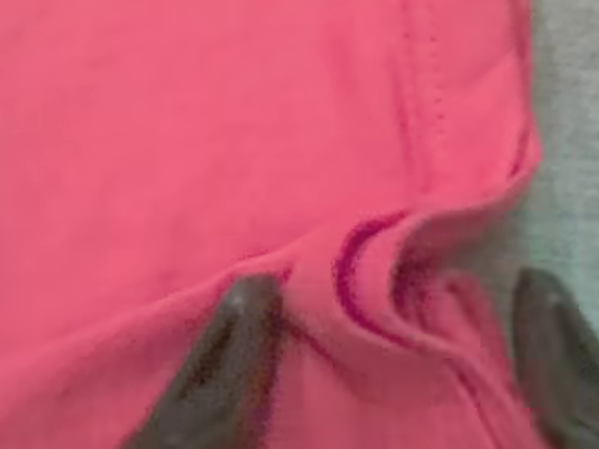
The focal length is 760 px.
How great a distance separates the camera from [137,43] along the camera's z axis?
0.445ft

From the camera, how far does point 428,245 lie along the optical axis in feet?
0.333

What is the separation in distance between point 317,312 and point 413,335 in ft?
0.041

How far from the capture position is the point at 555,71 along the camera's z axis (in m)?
0.119

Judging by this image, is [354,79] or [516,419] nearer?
[516,419]

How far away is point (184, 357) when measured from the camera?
0.092 meters

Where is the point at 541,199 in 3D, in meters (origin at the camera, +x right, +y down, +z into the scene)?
(0.035, -0.004, 0.108)

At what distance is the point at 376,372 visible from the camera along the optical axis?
3.68 inches

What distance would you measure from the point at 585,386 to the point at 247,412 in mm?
39

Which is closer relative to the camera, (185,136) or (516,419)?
(516,419)

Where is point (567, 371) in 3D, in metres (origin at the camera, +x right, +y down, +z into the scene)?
(0.030, 0.017, 0.083)

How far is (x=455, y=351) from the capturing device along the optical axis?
90mm

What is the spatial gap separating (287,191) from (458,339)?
34 mm

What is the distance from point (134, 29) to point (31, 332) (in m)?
0.058

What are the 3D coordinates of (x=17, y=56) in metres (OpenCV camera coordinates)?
(-0.048, -0.029, 0.137)

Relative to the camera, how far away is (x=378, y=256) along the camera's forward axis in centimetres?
9.8

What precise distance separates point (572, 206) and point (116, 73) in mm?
78

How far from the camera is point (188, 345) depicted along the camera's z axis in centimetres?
10.0

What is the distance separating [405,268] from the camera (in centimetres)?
10.2
